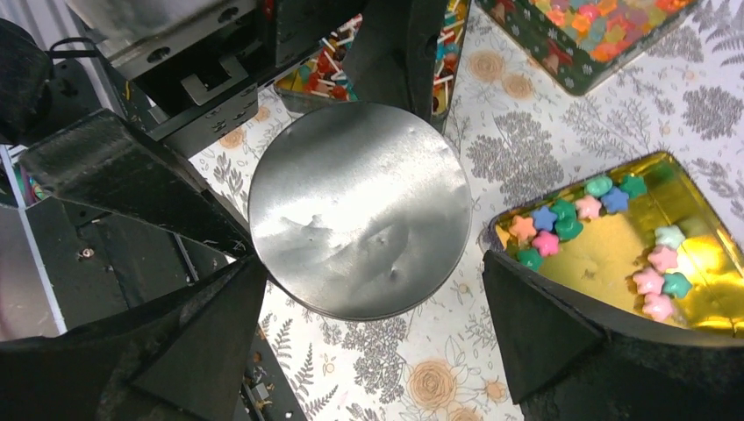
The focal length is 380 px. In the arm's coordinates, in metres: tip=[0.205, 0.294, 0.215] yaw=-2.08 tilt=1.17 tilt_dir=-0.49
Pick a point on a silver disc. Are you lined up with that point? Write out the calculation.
Silver disc: pixel (360, 212)
Where the gripper would land, going straight down: (373, 261)
Offset right in the picture ≈ -0.003 m
Offset up in the picture ≈ 0.014 m
Picture right, in the arm's axes = (cos(yaw), sin(yaw)) = (cos(-2.08), sin(-2.08)) = (-0.487, -0.873)
Picture up, in the arm's axes = (-sin(yaw), cos(yaw)) = (0.873, -0.487)
Move = offset right × picture right + offset up × picture up = -0.003 × (-0.487, -0.873) + 0.014 × (0.873, -0.487) = (0.014, -0.004) m
New position = tip + move = (0.205, 0.294) + (0.014, -0.004) = (0.219, 0.290) m
Length of the move = √(0.014² + (-0.004)²) = 0.015 m
Lined up (within 0.02 m)? 0.015 < 0.02, so yes
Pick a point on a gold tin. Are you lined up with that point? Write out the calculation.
Gold tin: pixel (597, 260)
Where the gripper would land, going straight down: (373, 261)
Offset right in the picture ≈ 0.191 m
Offset up in the picture ≈ 0.032 m
Picture right, in the arm's axes = (cos(yaw), sin(yaw)) = (cos(-2.08), sin(-2.08)) = (-0.487, -0.873)
Picture up, in the arm's axes = (-sin(yaw), cos(yaw)) = (0.873, -0.487)
Move = offset right × picture right + offset up × picture up = 0.191 × (-0.487, -0.873) + 0.032 × (0.873, -0.487) = (-0.065, -0.182) m
New position = tip + move = (0.205, 0.294) + (-0.065, -0.182) = (0.140, 0.112) m
Length of the move = √((-0.065)² + (-0.182)²) = 0.193 m
Lined up (within 0.02 m)? 0.193 ≥ 0.02, so no
